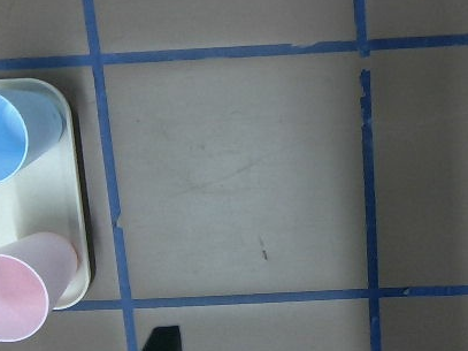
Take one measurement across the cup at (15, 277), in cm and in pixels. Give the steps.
Physical span: about 7.4 cm
Edges: (2, 247), (38, 329)
Span in the image = sqrt((38 - 2)^2 + (329 - 247)^2) = 90 px
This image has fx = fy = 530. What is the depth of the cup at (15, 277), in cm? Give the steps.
Distance from the camera = focal length * physical span / span in the image = 530 * 7.4 / 90 = 43.6 cm
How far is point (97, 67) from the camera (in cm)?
48.1
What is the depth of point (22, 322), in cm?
45.4
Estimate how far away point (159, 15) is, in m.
0.472
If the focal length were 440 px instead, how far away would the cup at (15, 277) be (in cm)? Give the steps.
Distance from the camera = focal length * physical span / span in the image = 440 * 7.4 / 90 = 36.2 cm
